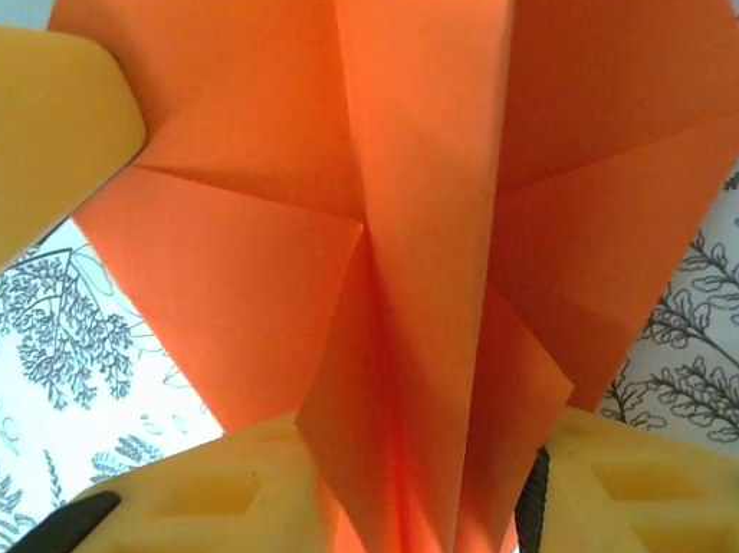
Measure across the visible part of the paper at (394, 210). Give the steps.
Real size ≈ 8.7 cm
Endpoints: (79, 212), (705, 210)
Apparent size = √((705 - 79)² + (212 - 210)²) = 626 px
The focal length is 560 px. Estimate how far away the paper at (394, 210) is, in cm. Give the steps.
Distance from the camera = focal length × real size / apparent size = 560 × 8.7 / 626 = 7.8 cm
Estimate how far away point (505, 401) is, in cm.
7.1
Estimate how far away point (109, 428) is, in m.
0.14
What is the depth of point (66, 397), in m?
0.15
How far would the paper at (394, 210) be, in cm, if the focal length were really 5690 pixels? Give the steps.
Distance from the camera = focal length × real size / apparent size = 5690 × 8.7 / 626 = 79.1 cm
